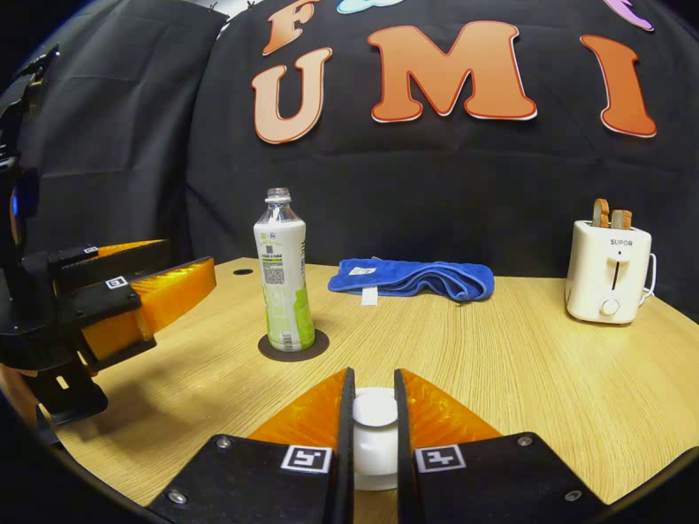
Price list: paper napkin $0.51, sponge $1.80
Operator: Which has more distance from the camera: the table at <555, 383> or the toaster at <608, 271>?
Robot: toaster
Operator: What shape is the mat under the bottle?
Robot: The mat under the bottle is round.
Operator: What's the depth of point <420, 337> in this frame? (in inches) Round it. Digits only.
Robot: 14
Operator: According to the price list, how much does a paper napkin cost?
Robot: $0.51
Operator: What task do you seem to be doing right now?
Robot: I seem to be gripping a small white object between my orange fingers.
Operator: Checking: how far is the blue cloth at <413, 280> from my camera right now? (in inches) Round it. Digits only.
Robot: 21
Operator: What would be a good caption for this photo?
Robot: A robot gripper works at a wooden table set with a bottle, a folded cloth and a toaster.
